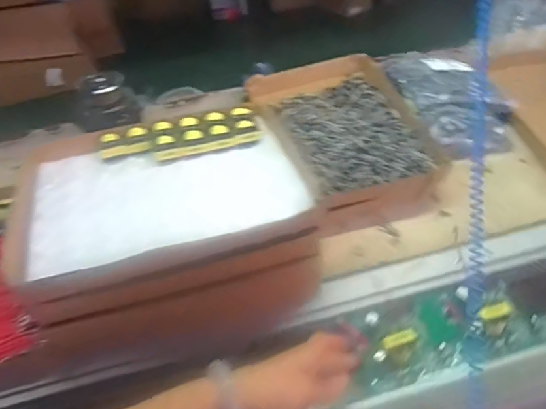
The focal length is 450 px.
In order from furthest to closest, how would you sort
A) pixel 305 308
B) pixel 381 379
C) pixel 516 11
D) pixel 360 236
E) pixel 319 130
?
pixel 516 11 > pixel 319 130 > pixel 360 236 > pixel 305 308 > pixel 381 379

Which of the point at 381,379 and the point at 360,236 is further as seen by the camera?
the point at 360,236

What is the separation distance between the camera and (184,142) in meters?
0.559

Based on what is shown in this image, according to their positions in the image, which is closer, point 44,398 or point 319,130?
point 44,398

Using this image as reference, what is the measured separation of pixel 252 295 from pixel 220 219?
0.099 m

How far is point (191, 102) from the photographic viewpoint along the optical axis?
31.26 inches

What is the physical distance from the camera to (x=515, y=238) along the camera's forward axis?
0.582 m

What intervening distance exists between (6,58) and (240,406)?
8.741 feet

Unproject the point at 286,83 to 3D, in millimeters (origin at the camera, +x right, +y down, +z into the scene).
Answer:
(25, -216, 801)

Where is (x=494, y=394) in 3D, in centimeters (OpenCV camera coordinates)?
(22.4, 19.3, 45.5)

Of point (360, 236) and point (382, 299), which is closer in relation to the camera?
point (382, 299)

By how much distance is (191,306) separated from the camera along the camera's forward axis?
0.522 meters

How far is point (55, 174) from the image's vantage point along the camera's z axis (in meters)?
0.551

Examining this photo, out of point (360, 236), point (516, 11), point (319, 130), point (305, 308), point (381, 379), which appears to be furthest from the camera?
point (516, 11)

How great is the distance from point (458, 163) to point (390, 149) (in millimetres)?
117

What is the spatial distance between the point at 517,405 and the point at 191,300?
1.184 ft

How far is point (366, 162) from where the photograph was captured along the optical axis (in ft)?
2.125

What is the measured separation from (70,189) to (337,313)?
350 millimetres

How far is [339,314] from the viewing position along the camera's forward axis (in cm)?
52.2

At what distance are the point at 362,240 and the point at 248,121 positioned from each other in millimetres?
227

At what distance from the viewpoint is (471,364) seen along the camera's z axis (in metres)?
0.469

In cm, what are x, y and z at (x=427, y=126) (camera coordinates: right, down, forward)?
(24.0, -12.1, 69.6)

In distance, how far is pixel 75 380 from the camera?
19.81 inches
